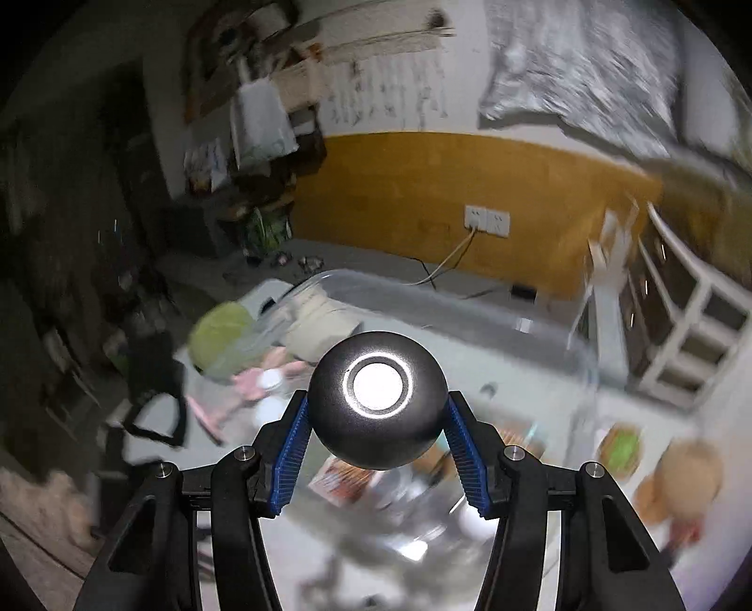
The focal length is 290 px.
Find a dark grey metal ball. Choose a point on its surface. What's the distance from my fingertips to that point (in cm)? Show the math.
Where the fingertips would meet: pixel (381, 403), depth ≈ 12.9 cm
Dark grey metal ball: pixel (377, 400), depth ≈ 9.7 cm
Forward = object depth − fingertip depth = 9.7 − 12.9 = -3.2 cm
Right of the fingertips ≈ -0.2 cm
Down from the fingertips ≈ -1.0 cm
Total distance = √(forward² + right² + down²) = √((-3.2)² + (-0.2)² + (-1.0)²) = 3.4 cm
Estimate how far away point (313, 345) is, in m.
0.548
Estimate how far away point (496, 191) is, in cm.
84.7
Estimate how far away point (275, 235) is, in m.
1.434
